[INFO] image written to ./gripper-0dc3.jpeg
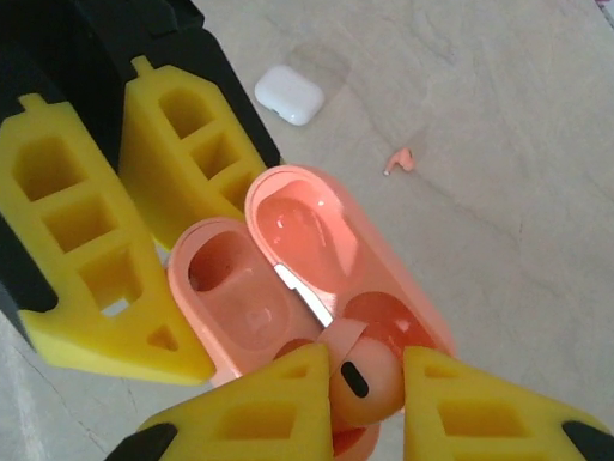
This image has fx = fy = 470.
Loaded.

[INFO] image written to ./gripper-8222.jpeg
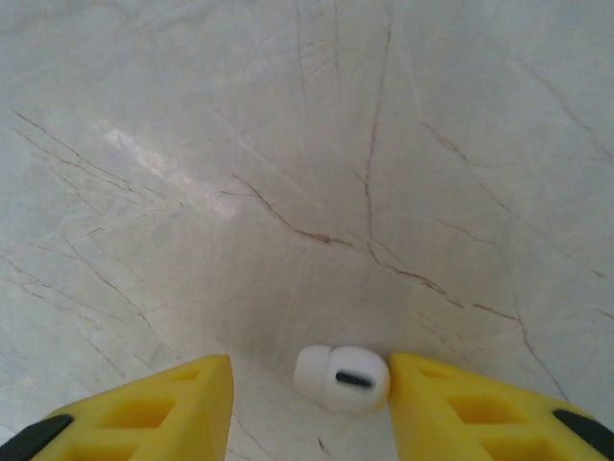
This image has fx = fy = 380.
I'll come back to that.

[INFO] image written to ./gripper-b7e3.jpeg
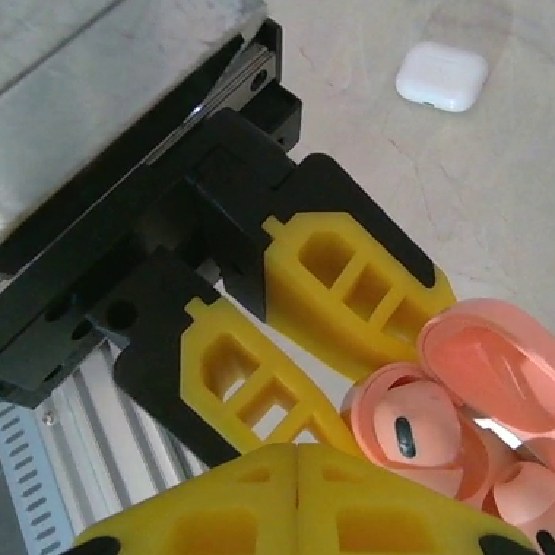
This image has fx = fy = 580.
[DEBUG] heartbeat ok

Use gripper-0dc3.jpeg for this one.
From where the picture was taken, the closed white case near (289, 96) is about 42.1 centimetres away.
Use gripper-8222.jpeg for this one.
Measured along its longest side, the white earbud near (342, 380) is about 2.2 centimetres.
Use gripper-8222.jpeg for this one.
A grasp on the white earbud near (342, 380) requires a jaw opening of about 1.4 centimetres.
